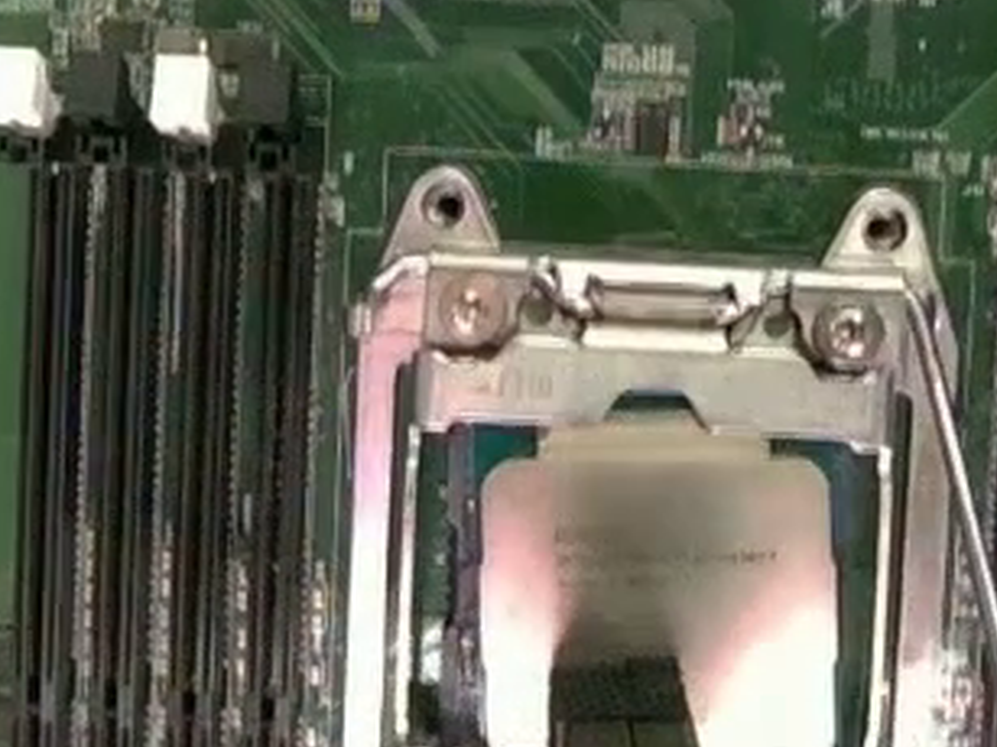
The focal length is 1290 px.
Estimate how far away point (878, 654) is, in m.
0.160
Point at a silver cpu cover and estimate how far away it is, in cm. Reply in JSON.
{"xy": [657, 524], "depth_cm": 15.7}
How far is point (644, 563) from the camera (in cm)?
15.7
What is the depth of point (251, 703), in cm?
16.7
